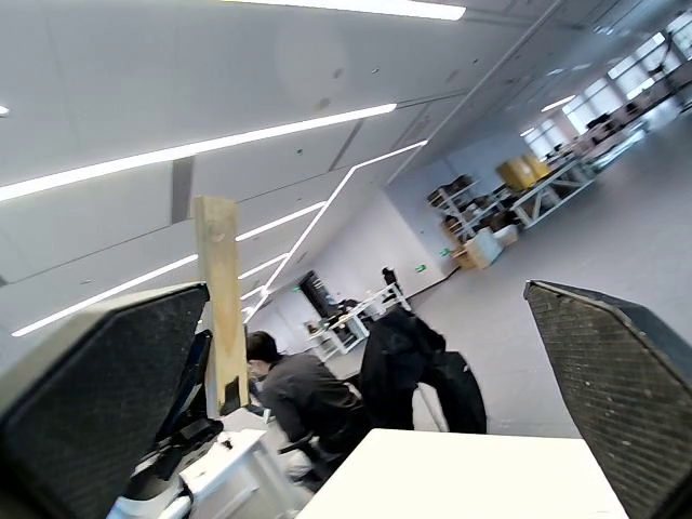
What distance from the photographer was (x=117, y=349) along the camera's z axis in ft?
0.223

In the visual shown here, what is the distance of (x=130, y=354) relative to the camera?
0.071 m

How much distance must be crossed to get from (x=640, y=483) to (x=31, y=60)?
7.607 feet

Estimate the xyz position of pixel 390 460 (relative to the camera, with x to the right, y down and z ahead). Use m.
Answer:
(0.070, 0.428, 0.760)

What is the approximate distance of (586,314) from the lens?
6.9cm

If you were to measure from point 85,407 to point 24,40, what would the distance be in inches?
86.19

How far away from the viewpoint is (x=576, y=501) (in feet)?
1.310

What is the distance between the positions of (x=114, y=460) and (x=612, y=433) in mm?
104

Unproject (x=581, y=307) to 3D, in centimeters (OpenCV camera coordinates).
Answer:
(4.7, 0.7, 7.1)

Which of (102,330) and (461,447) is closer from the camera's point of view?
(102,330)

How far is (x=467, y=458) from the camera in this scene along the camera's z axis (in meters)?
0.600

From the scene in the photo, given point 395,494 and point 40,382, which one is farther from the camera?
point 395,494

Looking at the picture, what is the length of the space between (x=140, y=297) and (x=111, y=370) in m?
0.017

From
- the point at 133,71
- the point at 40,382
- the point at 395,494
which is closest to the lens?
the point at 40,382

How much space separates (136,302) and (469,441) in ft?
2.299

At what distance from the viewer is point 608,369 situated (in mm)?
65

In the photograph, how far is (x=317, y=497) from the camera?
81.8 centimetres

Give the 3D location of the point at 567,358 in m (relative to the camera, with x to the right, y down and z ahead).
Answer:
(0.050, 0.021, 0.081)

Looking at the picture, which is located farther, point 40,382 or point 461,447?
point 461,447

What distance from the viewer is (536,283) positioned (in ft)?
0.348

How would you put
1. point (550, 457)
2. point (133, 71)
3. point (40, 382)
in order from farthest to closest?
point (133, 71) → point (550, 457) → point (40, 382)

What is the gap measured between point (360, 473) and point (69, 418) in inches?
33.99

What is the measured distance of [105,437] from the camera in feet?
0.223
